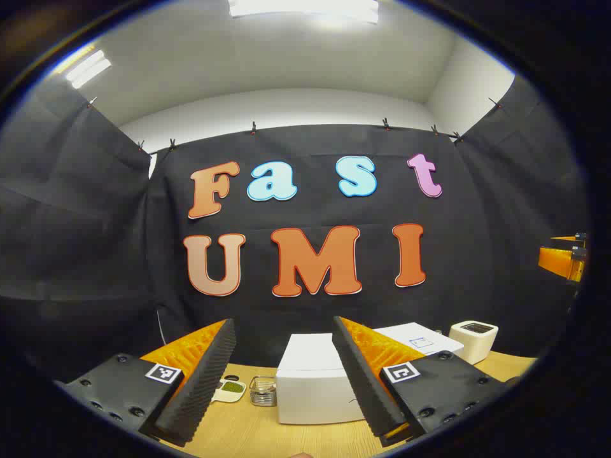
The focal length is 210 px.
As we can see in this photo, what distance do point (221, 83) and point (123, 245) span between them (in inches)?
85.78

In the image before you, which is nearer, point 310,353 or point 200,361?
point 200,361

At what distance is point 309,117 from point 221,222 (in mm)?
1453

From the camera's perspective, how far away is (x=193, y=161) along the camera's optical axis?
99.5cm

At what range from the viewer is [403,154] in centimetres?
95.7

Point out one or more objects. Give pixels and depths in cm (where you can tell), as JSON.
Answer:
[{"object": "flat white box", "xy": [421, 337], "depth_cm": 41.5}, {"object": "white box-shaped microwave oven", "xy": [312, 388]}, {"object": "light wooden bench", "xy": [254, 432]}, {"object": "small clear glass container", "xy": [263, 390]}]

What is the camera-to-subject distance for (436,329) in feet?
2.05

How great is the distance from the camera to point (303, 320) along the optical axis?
76.0 cm

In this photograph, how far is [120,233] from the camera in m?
0.65

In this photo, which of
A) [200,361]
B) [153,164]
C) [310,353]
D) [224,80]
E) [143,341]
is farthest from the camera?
[224,80]

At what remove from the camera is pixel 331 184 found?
0.91 metres

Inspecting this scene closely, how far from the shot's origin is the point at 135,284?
0.67m

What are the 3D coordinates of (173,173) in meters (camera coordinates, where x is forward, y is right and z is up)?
(0.952, -0.750, 0.369)

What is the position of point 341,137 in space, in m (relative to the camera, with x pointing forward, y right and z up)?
(1.018, 0.213, 0.573)

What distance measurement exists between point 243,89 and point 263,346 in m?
2.69

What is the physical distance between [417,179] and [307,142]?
62.7 cm

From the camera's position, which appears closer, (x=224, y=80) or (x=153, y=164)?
(x=153, y=164)

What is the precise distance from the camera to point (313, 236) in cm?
82.7
